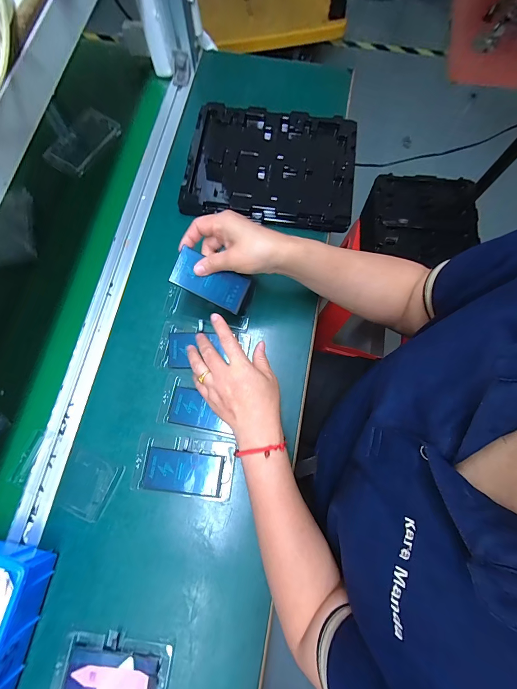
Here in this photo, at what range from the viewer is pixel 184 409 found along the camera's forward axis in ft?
1.296

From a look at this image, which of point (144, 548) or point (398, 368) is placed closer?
point (398, 368)

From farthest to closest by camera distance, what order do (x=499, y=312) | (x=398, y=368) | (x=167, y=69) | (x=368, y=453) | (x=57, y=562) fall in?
(x=167, y=69), (x=57, y=562), (x=398, y=368), (x=368, y=453), (x=499, y=312)

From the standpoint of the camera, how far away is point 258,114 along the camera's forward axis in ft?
1.808

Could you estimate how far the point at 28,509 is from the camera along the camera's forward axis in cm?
36.0

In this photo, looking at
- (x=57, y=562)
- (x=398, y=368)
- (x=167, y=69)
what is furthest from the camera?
(x=167, y=69)

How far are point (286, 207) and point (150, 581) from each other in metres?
0.568

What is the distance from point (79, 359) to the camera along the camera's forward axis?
430 millimetres

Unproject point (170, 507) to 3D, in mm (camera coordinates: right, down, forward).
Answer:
(-113, 210, 354)

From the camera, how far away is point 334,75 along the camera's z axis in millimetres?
616

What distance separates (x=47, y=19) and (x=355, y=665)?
2.148 ft

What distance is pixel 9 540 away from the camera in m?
0.339

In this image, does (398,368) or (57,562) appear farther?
(57,562)

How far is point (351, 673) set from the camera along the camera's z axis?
0.205 metres

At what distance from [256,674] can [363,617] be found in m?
0.218

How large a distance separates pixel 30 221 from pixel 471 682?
69.7 centimetres

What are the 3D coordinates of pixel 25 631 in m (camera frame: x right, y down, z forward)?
(-0.258, 0.318, 0.291)

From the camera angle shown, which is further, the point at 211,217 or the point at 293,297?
the point at 293,297

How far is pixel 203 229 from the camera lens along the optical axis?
14.79 inches

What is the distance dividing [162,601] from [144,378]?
10.99 inches

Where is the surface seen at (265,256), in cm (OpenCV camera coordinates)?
(0.7, -10.0, 35.9)

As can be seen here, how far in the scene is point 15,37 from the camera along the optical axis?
0.970 ft

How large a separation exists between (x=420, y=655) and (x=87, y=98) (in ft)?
3.357
